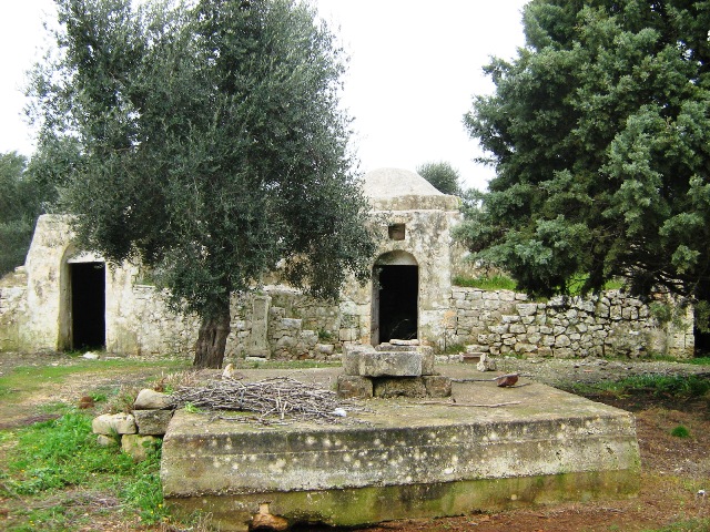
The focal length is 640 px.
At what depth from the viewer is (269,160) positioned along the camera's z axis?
10375 millimetres

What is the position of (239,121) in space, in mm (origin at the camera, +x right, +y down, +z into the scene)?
(-1805, -2254, 9906)

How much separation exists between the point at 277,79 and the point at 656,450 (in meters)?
7.43

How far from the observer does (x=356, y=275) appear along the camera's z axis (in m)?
12.2

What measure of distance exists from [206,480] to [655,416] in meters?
7.33

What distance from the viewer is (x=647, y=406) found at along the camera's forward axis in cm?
1046

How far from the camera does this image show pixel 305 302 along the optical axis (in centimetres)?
1727

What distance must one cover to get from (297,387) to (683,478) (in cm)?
424

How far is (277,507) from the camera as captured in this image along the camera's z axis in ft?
17.5

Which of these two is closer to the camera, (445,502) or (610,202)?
(445,502)

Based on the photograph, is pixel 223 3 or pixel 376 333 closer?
pixel 223 3

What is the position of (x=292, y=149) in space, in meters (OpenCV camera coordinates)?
(-1.02, -1.91, 10.36)

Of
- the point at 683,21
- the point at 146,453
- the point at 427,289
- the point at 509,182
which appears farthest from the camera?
the point at 427,289

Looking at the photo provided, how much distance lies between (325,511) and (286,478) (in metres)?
0.45

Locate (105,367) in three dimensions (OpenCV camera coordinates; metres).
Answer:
(-5.72, 2.33, 14.61)

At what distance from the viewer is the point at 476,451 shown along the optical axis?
5754 millimetres

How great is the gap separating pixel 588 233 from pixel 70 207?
313 inches

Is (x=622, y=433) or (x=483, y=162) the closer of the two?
(x=622, y=433)

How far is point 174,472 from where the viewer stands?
5.21m

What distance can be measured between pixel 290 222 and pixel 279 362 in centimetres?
539

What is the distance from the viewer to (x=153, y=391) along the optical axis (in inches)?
267

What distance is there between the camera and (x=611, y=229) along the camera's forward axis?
9922 mm

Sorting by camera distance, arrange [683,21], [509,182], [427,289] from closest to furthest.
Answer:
1. [683,21]
2. [509,182]
3. [427,289]
